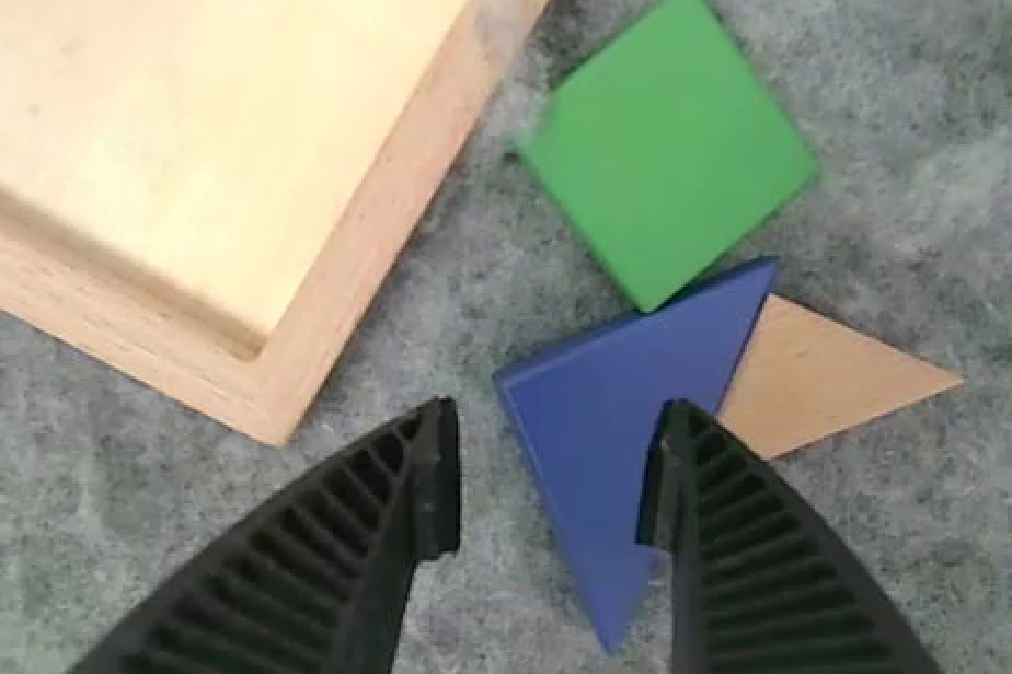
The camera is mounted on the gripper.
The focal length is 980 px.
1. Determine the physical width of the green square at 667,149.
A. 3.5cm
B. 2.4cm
A.
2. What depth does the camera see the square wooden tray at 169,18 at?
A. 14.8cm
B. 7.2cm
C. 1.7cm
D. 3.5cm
A.
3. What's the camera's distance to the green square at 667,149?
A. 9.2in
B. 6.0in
B.
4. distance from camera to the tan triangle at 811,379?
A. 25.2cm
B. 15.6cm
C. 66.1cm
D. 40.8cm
B.
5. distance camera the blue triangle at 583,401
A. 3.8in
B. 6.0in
B.
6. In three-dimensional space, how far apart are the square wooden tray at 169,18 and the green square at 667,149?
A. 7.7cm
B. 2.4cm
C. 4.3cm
A.
